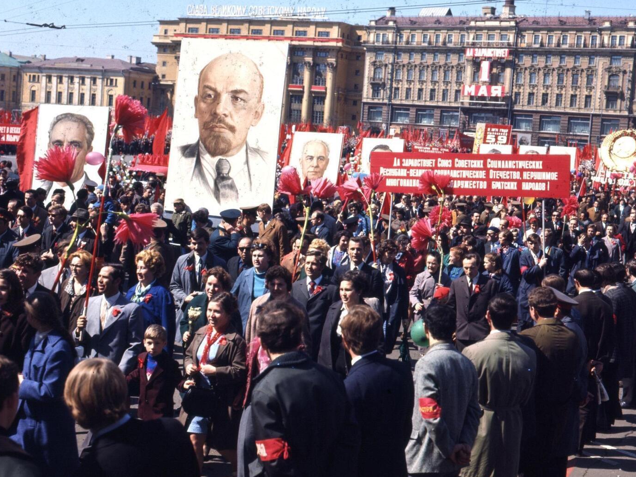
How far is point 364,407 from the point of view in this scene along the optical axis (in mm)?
3827

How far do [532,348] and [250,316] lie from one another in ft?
5.75

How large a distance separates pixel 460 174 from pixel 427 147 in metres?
18.9

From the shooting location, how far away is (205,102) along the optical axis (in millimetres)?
8943

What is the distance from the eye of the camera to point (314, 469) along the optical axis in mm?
3483

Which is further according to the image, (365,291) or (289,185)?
(289,185)

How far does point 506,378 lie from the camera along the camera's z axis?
4583 millimetres

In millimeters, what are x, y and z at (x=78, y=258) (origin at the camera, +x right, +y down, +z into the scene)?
(-1568, 131, 6058)

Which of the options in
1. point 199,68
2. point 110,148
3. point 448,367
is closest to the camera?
point 448,367

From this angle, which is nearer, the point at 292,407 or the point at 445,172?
the point at 292,407

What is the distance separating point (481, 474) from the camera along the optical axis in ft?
15.1

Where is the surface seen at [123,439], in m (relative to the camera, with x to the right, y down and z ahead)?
(-0.61, 0.63, 2.90)

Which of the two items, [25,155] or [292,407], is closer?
[292,407]

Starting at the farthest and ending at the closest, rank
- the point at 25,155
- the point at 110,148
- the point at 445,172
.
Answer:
the point at 25,155, the point at 445,172, the point at 110,148

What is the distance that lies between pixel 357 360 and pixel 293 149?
13352mm

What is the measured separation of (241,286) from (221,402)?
1.91 meters

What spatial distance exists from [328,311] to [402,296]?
189cm

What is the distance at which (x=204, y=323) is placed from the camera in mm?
5949

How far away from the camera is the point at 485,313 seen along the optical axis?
7.54 meters

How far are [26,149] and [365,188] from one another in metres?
5.25

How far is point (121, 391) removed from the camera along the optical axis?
9.86ft

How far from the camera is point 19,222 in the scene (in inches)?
364

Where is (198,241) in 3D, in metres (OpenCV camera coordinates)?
(-0.99, 0.02, 7.60)
